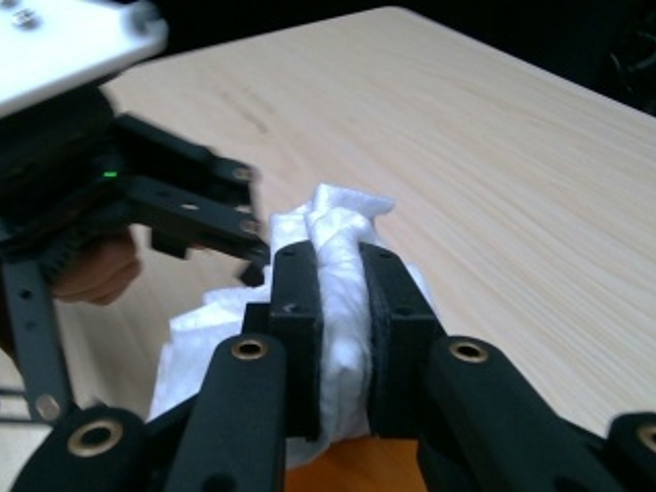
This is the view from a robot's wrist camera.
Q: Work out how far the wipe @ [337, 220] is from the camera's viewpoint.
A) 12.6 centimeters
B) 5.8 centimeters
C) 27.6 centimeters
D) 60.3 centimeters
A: A
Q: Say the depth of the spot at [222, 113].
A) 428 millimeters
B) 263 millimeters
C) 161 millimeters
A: A
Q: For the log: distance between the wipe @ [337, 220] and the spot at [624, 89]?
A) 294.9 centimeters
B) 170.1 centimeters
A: B
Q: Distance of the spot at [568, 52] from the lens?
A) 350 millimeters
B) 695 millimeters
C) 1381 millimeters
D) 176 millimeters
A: C
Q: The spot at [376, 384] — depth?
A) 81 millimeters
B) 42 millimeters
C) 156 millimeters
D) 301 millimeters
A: A
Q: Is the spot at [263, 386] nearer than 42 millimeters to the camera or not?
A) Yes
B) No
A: B
